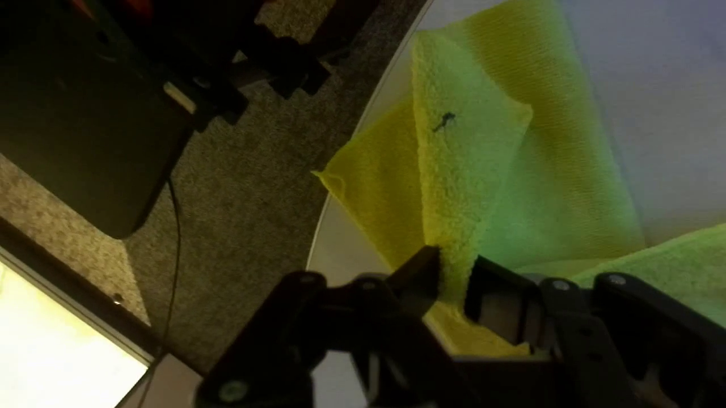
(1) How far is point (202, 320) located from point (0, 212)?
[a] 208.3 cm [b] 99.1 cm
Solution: b
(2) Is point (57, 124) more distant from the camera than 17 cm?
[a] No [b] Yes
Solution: b
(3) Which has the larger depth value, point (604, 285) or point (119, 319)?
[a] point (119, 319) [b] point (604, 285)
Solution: a
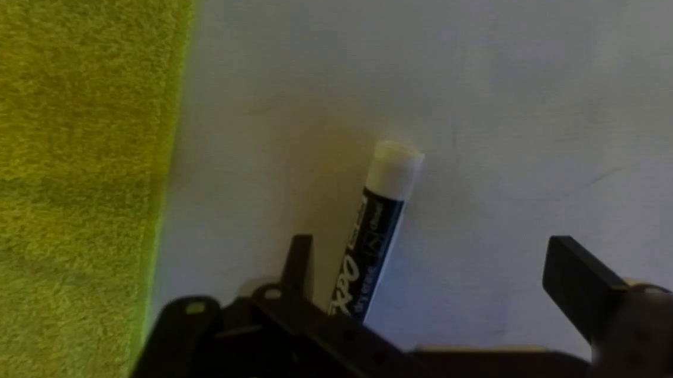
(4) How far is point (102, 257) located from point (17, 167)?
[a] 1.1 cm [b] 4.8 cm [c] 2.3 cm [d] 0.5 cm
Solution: b
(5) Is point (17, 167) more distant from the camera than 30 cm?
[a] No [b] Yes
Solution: a
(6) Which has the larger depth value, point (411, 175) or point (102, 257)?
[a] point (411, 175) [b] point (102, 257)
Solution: b
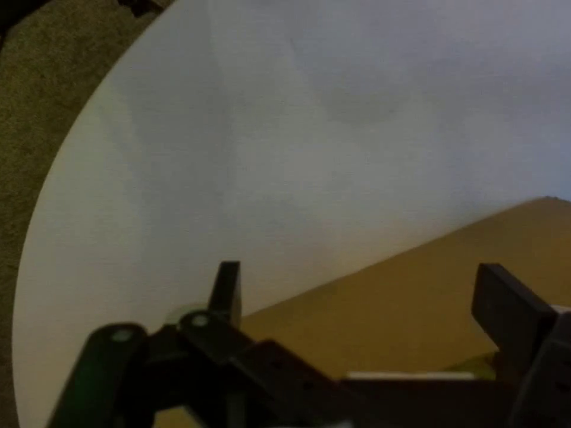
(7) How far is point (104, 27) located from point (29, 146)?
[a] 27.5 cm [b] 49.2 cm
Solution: b
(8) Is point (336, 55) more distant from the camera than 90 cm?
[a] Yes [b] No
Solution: b
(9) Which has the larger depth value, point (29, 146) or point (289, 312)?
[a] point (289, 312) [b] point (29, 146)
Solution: b
